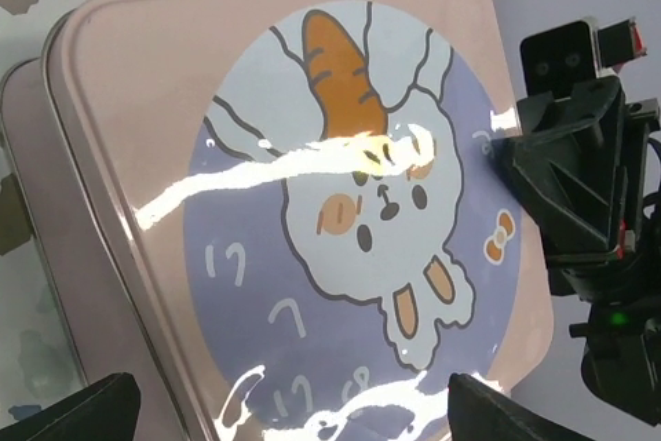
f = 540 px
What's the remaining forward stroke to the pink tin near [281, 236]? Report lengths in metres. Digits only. 0.039
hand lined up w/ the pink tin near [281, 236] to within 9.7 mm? no
